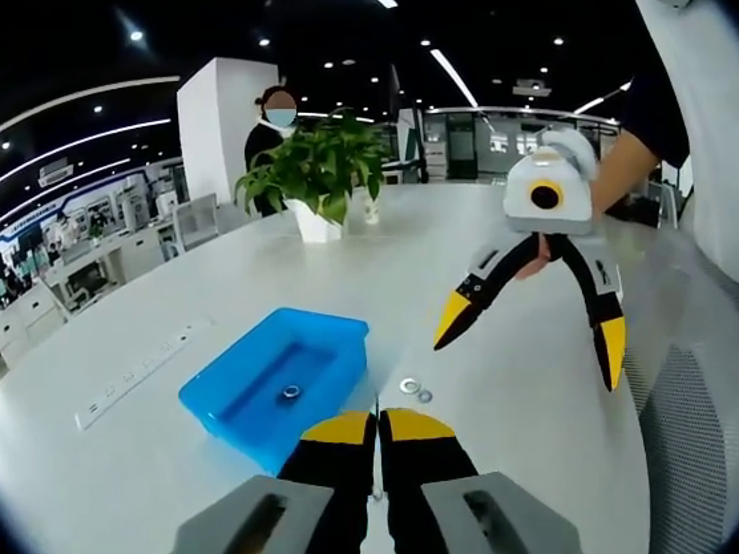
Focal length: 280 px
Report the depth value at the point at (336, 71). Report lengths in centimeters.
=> Its depth is about 367.4 centimeters.
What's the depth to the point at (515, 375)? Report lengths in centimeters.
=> 24.6 centimeters.
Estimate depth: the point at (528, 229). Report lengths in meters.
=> Maybe 0.205 meters.
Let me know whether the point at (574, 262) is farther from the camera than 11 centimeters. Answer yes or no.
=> yes
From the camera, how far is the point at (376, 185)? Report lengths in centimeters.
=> Approximately 68.5 centimeters.
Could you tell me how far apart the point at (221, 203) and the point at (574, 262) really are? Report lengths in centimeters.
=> Looks like 321.7 centimeters.
